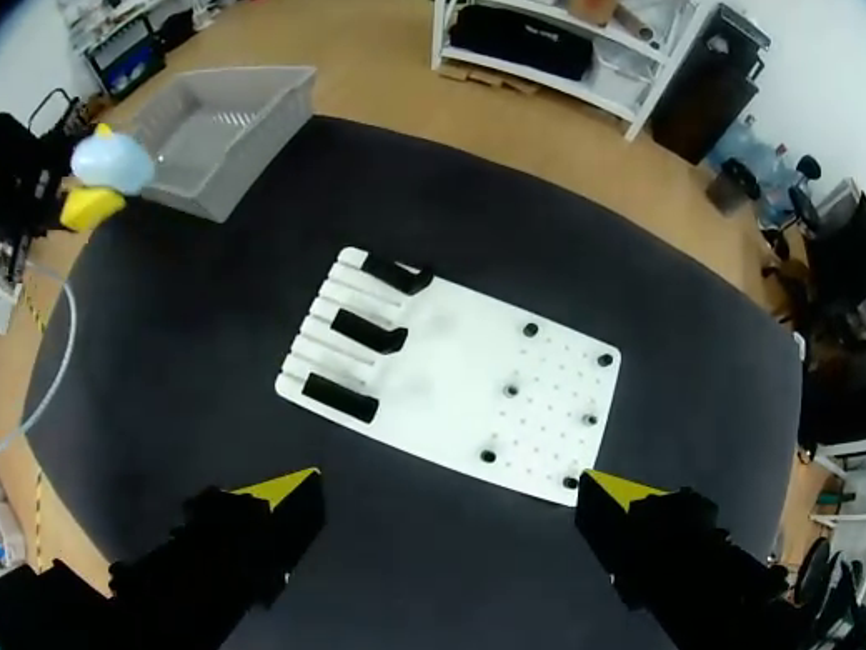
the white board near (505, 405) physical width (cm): 15.8
